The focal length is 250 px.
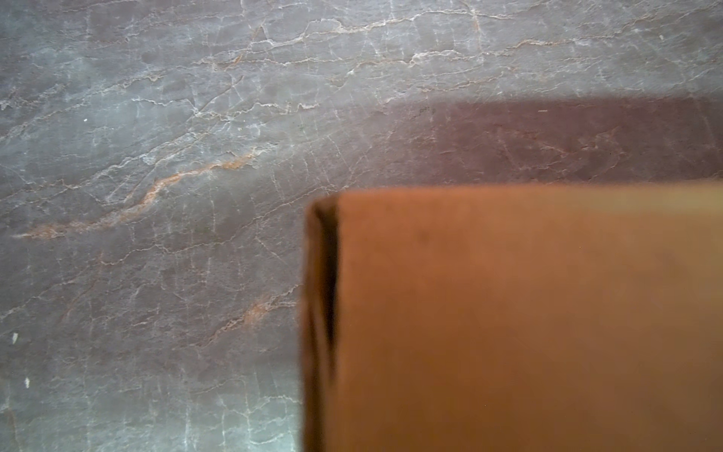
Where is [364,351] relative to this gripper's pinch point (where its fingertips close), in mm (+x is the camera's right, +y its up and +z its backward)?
(4, -14, -45)

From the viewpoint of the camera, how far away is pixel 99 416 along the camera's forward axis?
0.15 meters

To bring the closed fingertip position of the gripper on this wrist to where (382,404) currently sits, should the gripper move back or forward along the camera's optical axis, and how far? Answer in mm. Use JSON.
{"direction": "back", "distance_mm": 24}

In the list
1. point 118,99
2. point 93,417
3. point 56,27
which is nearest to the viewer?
point 93,417

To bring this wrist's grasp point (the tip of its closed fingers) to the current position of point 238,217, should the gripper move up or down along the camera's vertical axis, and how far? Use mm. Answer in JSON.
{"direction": "up", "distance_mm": 55}

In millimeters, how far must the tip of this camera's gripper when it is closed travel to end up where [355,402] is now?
43

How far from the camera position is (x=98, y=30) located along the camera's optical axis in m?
0.23

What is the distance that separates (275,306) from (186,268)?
6.6 cm

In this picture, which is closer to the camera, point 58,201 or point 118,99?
point 58,201

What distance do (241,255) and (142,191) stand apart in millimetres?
91

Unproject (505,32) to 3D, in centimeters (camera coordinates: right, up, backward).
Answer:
(11.7, 14.3, -20.2)

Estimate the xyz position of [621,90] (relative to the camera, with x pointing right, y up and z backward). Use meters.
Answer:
(0.190, 0.091, -0.184)

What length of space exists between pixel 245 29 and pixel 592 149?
0.928 feet

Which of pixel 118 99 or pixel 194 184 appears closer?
pixel 194 184

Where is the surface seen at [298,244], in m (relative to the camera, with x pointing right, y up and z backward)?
(-0.040, -0.013, -0.168)

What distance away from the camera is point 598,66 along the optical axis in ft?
0.62

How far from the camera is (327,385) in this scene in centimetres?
14.1

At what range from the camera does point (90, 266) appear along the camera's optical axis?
17.2 centimetres

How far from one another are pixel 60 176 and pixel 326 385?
242mm

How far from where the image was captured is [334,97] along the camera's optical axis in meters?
0.20

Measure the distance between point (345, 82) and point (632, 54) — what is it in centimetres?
21.7

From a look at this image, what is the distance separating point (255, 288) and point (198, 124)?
0.13 meters

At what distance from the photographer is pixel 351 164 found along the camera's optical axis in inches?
7.12

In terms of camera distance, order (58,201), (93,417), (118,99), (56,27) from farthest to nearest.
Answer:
1. (56,27)
2. (118,99)
3. (58,201)
4. (93,417)

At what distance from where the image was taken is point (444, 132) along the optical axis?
0.18m

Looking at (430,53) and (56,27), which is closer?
(430,53)

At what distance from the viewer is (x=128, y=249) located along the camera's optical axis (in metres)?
0.17
